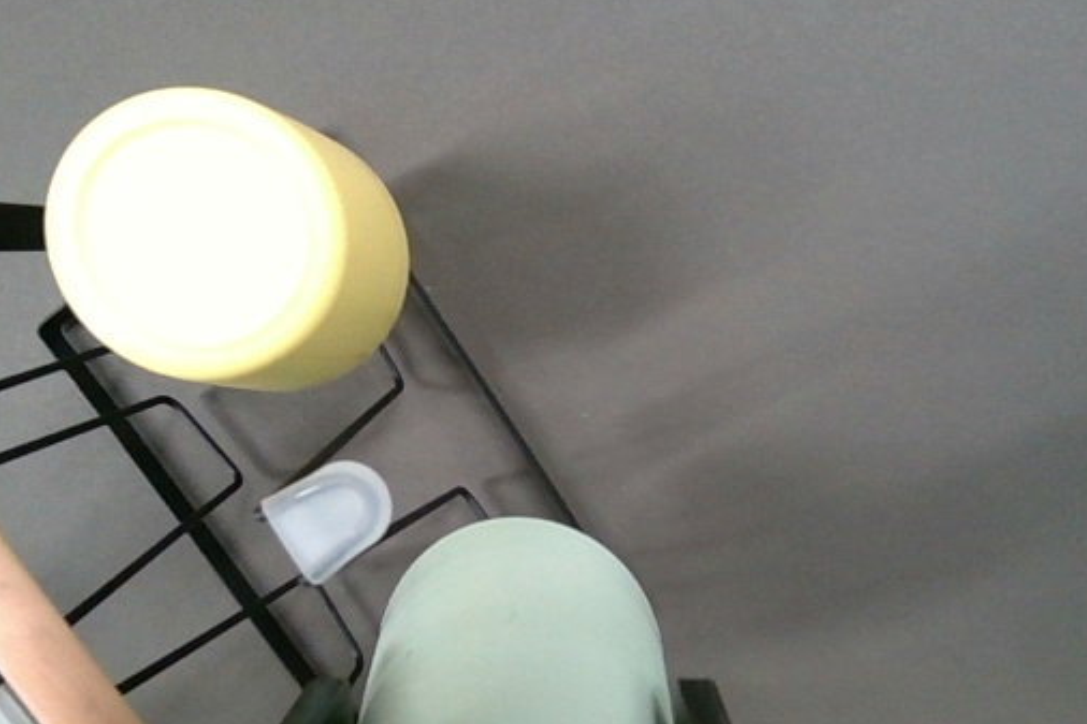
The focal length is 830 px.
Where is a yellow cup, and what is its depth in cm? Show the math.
Location: (230, 250)
Endpoints: (50, 185), (401, 302)
Apparent size = √((401 - 50)² + (302 - 185)²) = 370 px
True size ≈ 7.7 cm
Distance from the camera = focal length · true size / apparent size = 830 · 7.7 / 370 = 17.3 cm
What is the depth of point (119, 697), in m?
0.159
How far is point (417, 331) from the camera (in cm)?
31.4
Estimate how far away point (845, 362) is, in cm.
31.2
